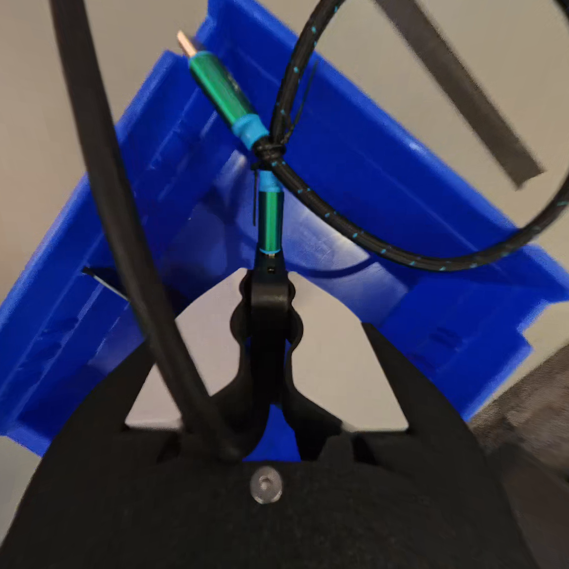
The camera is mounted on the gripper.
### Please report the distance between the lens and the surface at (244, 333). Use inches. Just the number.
4

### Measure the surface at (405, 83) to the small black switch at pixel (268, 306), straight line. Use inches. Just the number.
9

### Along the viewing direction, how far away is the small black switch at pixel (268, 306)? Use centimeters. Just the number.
10

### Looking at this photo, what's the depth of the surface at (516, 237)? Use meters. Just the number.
0.13

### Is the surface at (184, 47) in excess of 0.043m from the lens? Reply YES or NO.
YES

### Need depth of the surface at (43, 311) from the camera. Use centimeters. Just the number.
14

